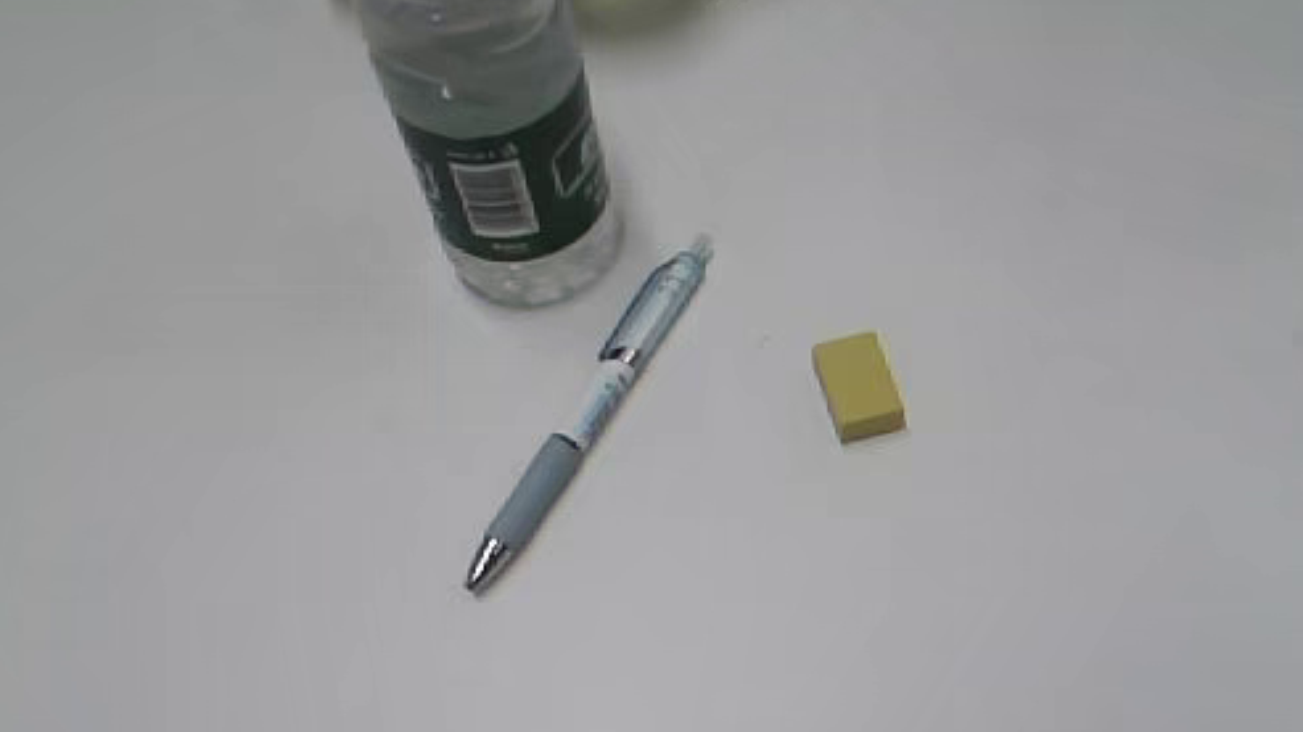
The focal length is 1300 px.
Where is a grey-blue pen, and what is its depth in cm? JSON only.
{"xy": [675, 281], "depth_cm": 43.7}
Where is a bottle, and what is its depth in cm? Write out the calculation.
Location: (458, 6)
Opposite edges: (402, 129), (582, 75)
Apparent span = √((582 - 402)² + (129 - 75)²) = 188 px
True span ≈ 5.4 cm
Distance = focal length × true span / apparent span = 1300 × 5.4 / 188 = 37.3 cm
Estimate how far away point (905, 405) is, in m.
0.412
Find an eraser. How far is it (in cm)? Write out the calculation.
Location: (852, 368)
Opposite edges: (828, 398), (890, 376)
Apparent span = √((890 - 828)² + (398 - 376)²) = 66 px
True span ≈ 2.1 cm
Distance = focal length × true span / apparent span = 1300 × 2.1 / 66 = 41.4 cm
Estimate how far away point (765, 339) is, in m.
0.428
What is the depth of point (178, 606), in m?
0.385
